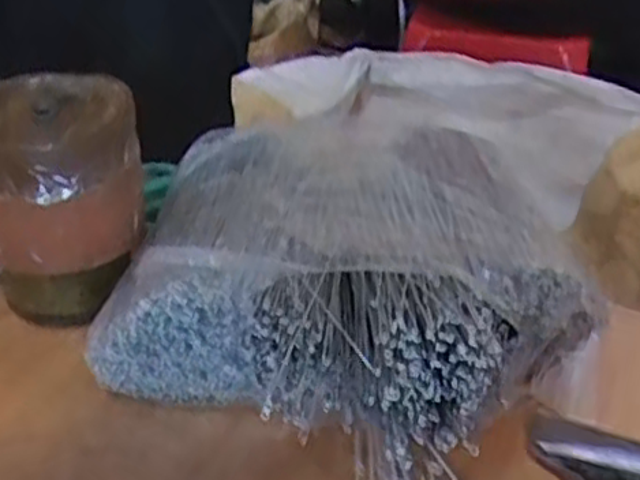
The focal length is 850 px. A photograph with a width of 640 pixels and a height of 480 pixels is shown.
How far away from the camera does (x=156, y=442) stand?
0.37 meters

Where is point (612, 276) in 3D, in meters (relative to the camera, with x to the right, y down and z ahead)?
(0.184, 0.023, 0.540)

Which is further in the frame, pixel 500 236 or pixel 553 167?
pixel 553 167

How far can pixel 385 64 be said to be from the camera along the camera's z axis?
673 millimetres

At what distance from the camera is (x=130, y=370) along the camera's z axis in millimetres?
369

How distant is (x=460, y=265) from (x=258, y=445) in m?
0.12

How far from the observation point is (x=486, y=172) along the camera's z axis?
459mm

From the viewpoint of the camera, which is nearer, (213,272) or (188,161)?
(213,272)

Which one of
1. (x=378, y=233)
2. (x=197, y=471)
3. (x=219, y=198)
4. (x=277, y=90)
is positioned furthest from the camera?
(x=277, y=90)

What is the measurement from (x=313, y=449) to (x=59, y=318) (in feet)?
0.52

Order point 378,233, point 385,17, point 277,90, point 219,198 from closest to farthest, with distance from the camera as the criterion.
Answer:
point 378,233 → point 219,198 → point 277,90 → point 385,17

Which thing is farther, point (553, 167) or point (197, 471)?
point (553, 167)

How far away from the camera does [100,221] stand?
404mm

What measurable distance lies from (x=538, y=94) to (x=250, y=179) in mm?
257

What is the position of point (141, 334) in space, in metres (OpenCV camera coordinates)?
(-0.076, 0.040, 0.358)

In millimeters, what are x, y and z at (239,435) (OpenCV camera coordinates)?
(-36, 86, 372)

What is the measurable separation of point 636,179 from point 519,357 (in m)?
0.22

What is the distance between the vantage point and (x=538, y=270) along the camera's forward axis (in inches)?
14.26

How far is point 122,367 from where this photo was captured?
1.209ft

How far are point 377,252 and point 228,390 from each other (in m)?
0.09

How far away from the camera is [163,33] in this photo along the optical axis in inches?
27.72

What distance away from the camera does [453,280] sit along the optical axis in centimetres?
34.1

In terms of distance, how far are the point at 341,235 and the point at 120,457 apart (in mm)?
138
